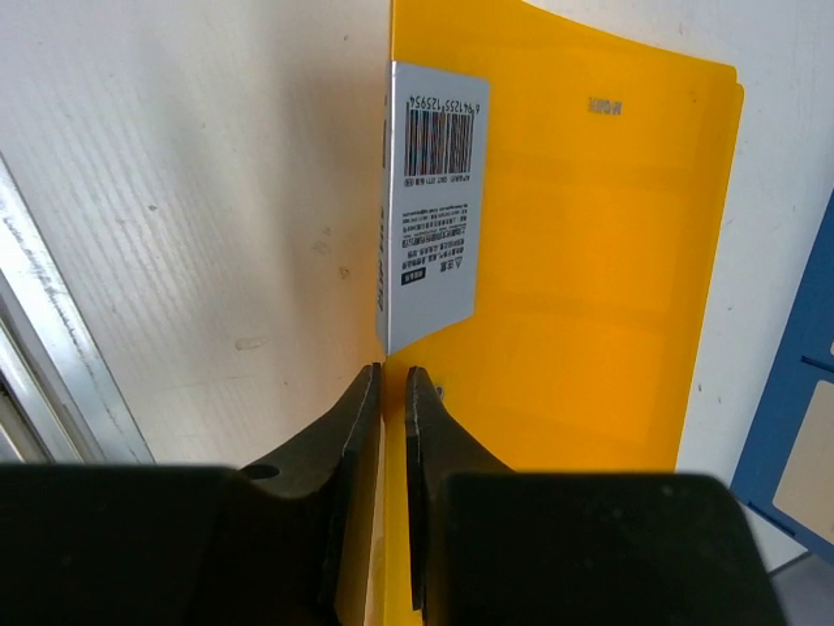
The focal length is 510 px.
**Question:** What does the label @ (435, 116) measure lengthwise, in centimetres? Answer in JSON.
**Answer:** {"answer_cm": 7.1}

